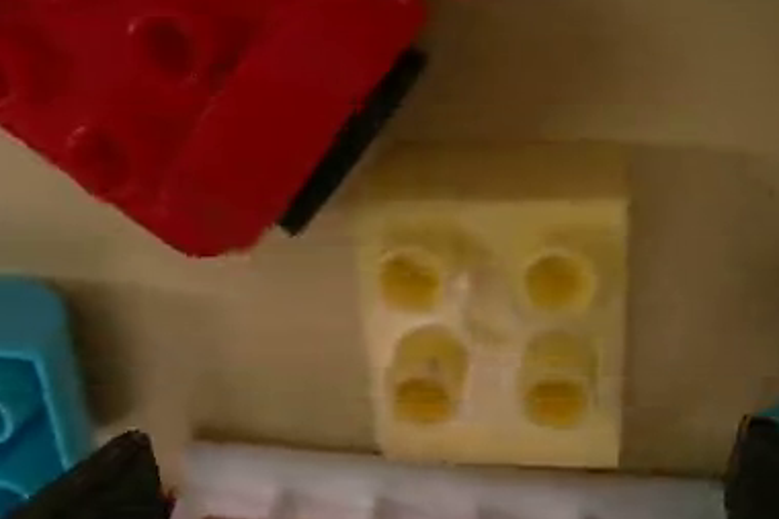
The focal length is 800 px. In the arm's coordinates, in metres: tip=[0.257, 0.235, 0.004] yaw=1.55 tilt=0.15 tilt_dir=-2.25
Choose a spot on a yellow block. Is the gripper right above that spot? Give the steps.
Yellow block: at (495, 304)
Going straight down, the gripper lands at: (449, 437)
Gap right in the picture ≈ 0.006 m
Gap up in the picture ≈ 0.019 m
Picture right, in the arm's axes = (cos(yaw), sin(yaw)) = (cos(1.55), sin(1.55)) = (0.021, 1.000)
Picture up, in the arm's axes = (-sin(yaw), cos(yaw)) = (-1.000, 0.021)
Move = gap right * picture right + gap up * picture up = 0.006 * (0.021, 1.000) + 0.019 * (-1.000, 0.021) = (-0.019, 0.006) m
New position = tip + move = (0.257, 0.235) + (-0.019, 0.006) = (0.238, 0.241) m
Distance to move = sqrt((-0.019)^2 + 0.006^2) = 0.01992 m
Lined up (within 0.02 m)? 0.01992 < 0.02, so yes
